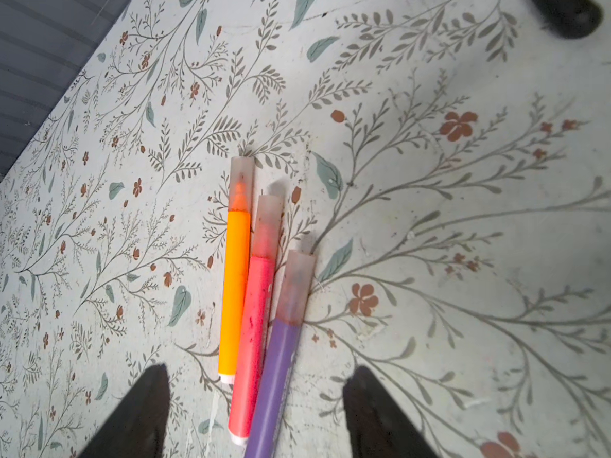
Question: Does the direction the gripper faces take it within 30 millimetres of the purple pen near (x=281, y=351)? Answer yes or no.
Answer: No.

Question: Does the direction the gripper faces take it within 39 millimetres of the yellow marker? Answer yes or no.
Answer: Yes.

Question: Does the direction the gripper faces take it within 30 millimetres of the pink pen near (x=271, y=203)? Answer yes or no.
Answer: Yes.

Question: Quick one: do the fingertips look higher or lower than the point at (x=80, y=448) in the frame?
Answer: Higher.

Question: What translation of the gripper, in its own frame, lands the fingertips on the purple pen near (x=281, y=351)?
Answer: Right: 14 millimetres; down: 70 millimetres; forward: 68 millimetres.

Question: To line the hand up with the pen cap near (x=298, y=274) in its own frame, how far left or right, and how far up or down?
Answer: Right: 24 millimetres; down: 37 millimetres.

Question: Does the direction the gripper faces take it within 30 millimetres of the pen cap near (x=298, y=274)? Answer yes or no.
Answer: No.

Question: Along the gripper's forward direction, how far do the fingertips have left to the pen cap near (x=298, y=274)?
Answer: 87 millimetres.

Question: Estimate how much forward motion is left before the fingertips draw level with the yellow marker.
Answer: 145 millimetres.

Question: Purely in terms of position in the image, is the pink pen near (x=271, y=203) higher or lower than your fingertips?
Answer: Higher.

